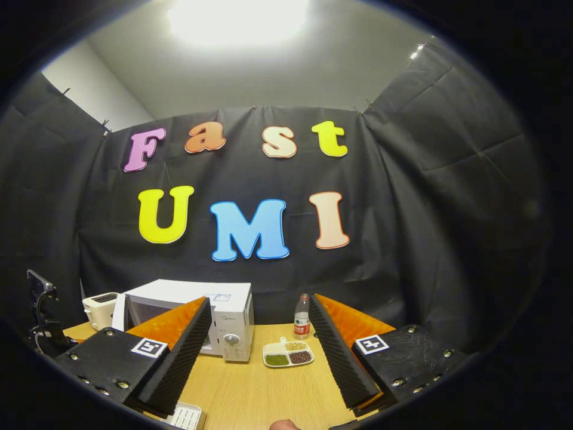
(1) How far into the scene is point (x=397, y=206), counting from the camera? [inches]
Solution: 33.1 inches
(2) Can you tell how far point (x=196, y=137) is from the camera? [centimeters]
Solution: 92.6 centimeters
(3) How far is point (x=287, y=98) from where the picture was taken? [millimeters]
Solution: 2081 millimeters
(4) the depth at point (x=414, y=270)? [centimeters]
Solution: 70.6 centimeters
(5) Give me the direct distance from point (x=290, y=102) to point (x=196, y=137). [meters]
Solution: 1.819 meters
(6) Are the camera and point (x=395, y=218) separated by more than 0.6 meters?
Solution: Yes
